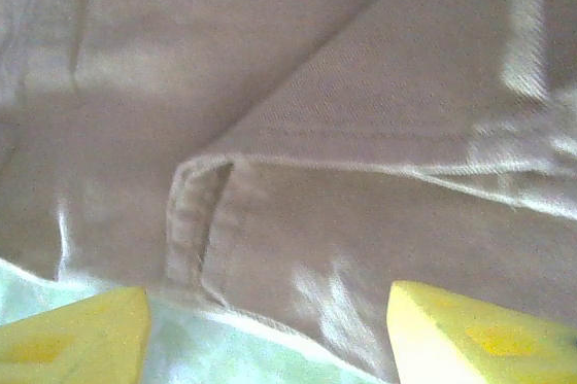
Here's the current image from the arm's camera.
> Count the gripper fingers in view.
There are two gripper fingers in view.
> Along the approach axis only, how far from the fingertips to the spot seen at 269,115? Use inches. A rough figure will do. Number only.
5
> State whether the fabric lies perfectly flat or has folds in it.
The fabric has folds in it.
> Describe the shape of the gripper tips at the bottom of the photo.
Tapered and wedge-like, with blunt ends
